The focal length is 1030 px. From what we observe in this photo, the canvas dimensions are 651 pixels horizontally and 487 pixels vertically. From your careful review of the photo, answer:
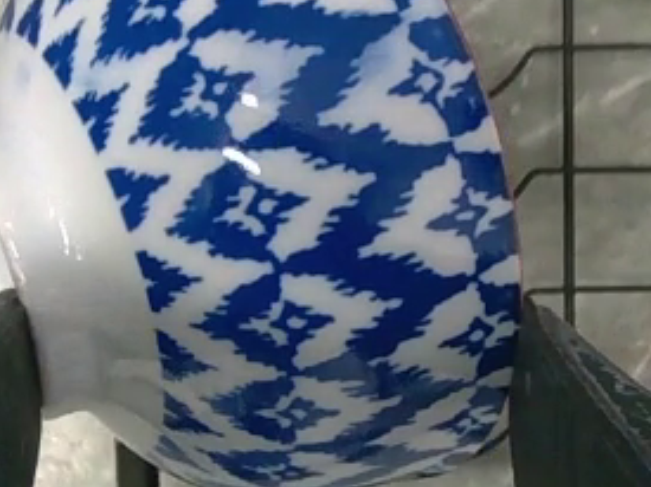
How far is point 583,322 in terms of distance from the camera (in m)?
0.32

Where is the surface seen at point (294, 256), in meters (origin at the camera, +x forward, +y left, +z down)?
(0.128, 0.004, 0.001)

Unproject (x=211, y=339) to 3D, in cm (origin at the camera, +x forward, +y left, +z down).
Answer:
(13.4, 1.5, 1.2)

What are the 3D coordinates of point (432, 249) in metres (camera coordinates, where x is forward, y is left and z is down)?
(0.131, -0.014, 0.001)

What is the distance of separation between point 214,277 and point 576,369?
0.05m

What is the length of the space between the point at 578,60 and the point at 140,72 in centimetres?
21.2

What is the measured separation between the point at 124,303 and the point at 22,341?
1.4 centimetres

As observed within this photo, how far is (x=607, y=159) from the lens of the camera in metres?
0.32

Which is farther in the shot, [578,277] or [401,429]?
[578,277]

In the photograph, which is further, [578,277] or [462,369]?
[578,277]

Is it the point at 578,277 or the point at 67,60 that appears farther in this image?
the point at 578,277

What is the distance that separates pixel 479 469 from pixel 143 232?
224 mm

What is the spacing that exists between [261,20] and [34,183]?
3.8cm

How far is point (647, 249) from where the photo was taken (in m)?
0.32

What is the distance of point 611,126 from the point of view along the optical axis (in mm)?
315

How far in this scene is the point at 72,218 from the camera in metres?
0.14

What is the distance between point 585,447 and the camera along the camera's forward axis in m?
0.10

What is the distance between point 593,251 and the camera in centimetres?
32.2

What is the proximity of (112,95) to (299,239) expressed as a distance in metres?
0.03

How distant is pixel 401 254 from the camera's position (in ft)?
0.43

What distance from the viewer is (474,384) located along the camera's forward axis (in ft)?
0.47
